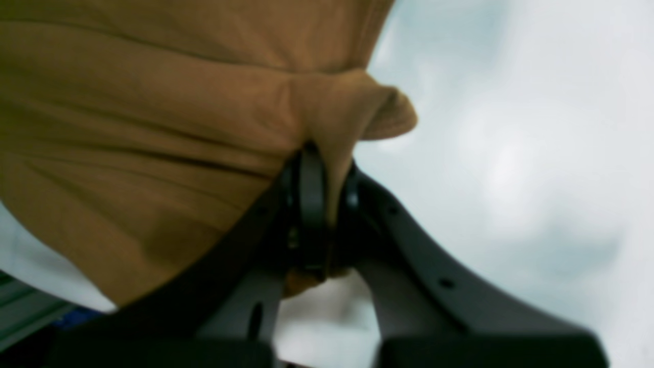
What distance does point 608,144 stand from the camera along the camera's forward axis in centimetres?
12.5

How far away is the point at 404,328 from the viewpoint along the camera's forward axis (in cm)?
6.9

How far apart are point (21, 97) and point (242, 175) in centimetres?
11.4

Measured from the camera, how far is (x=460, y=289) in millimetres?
57

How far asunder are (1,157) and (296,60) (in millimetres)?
162

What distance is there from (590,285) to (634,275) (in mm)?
20

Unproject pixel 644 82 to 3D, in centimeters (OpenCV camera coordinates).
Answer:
(13.8, -4.4, 11.9)

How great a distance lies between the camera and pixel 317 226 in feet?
0.293

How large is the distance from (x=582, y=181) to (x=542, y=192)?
1.8cm

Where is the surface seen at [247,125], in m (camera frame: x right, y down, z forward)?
(-0.036, -0.026, 0.125)

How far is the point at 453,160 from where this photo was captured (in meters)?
0.133

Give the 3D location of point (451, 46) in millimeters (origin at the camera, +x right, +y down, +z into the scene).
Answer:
(56, -62, 126)

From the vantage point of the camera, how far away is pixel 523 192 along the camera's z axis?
132 mm

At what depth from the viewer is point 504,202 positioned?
13.4 centimetres

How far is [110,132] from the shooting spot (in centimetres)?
13.7

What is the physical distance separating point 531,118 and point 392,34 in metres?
0.074

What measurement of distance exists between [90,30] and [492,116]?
188 mm

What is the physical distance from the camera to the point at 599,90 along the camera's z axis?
122mm
